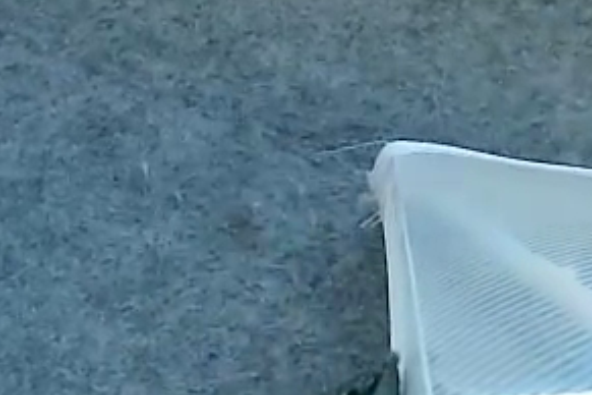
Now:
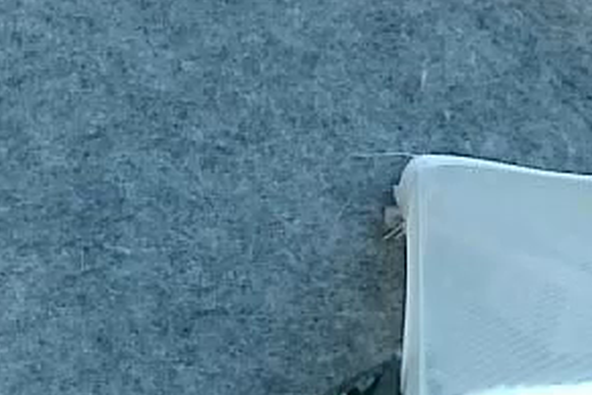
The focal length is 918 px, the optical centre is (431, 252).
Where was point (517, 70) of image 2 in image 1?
[237, 137]
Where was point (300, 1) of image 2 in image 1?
[15, 135]
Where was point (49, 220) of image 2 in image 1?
out of view
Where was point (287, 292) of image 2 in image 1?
out of view
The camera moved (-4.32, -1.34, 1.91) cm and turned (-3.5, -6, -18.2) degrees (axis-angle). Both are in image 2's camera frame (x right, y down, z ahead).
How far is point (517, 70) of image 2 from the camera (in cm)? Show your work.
Match in image 1: (237, 137)
Lens distortion: small
Corrected for the turn = (237, 137) rotated by (3.5, 6, 18.2) degrees = (386, 43)
Shift in x = 386 − 517 = -131 px
Pixels from centre = 386 − 431 = -45 px
Depth = (focal length × move right − pixels from centre × move ahead) / shift = (918 × (-4.32) − (-45) × 1.91) / (-131) = (-3965.76 − (-85.95)) / (-131) = -3879.81 / (-131) = 29.6 cm
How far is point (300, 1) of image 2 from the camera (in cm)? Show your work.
Match in image 1: (15, 135)
Lens distortion: small
Corrected for the turn = (15, 135) rotated by (3.5, 6, 18.2) degrees = (183, -23)
Shift in x = 183 − 300 = -117 px
Pixels from centre = 183 − 431 = -248 px
Depth = (focal length × move right − pixels from centre × move ahead) / shift = (918 × (-4.32) − (-248) × 1.91) / (-117) = (-3965.76 − (-473.68)) / (-117) = -3492.08 / (-117) = 29.8 cm
